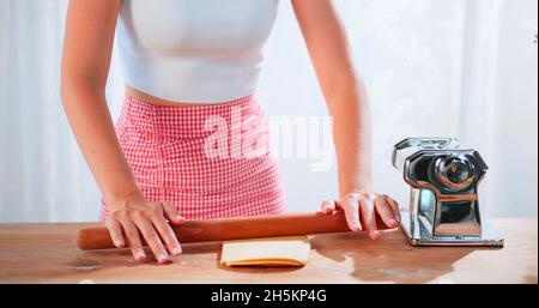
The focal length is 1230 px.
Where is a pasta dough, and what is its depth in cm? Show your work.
Position in the image: (266, 252)
Opposite edges: (220, 255), (309, 249)
Size in pixels = sqrt((309 - 220)^2 + (255 - 249)^2) = 89 px
Physical size: about 12.7 cm
Distance from the camera = focal length * physical size / size in pixels = 1230 * 12.7 / 89 = 175.5 cm
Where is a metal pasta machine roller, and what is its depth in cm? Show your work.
Position in the image: (442, 193)
Opposite edges: (421, 138), (464, 245)
Size in pixels = sqrt((464 - 421)^2 + (245 - 138)^2) = 115 px
Physical size: about 17.0 cm
Distance from the camera = focal length * physical size / size in pixels = 1230 * 17.0 / 115 = 181.8 cm
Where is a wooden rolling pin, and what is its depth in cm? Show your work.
Position in the image: (234, 228)
Opposite edges: (76, 240), (380, 218)
Size in pixels = sqrt((380 - 76)^2 + (240 - 218)^2) = 305 px
Physical size: about 44.8 cm
Distance from the camera = focal length * physical size / size in pixels = 1230 * 44.8 / 305 = 180.7 cm
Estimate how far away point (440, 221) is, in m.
1.820
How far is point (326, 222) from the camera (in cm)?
184.1
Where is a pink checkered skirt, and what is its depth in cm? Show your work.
Position in the image: (195, 165)
Opposite edges: (116, 130), (279, 185)
Size in pixels = sqrt((279 - 116)^2 + (185 - 130)^2) = 172 px
Physical size: about 29.6 cm
Distance from the camera = focal length * physical size / size in pixels = 1230 * 29.6 / 172 = 211.7 cm
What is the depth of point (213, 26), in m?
2.079
